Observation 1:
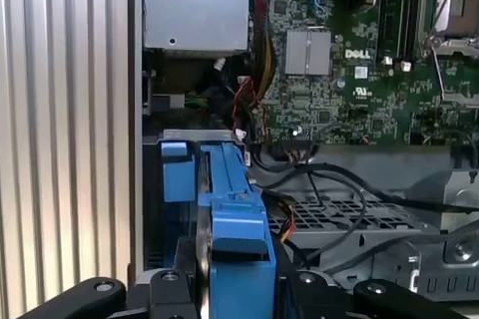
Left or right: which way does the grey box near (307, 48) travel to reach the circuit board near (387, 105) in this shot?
right
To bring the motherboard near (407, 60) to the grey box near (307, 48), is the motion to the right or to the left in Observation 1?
left
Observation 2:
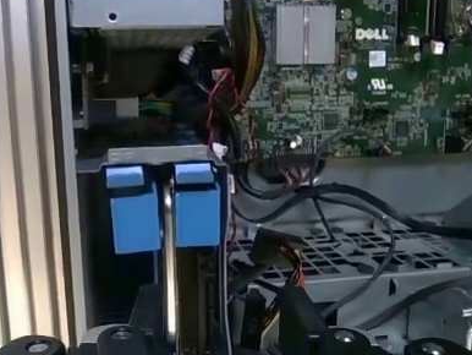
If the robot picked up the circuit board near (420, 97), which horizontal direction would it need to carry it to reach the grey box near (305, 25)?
left
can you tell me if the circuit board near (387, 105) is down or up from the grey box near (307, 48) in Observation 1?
down
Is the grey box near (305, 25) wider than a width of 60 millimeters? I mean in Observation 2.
no
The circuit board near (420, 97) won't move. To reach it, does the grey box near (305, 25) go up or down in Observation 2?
down
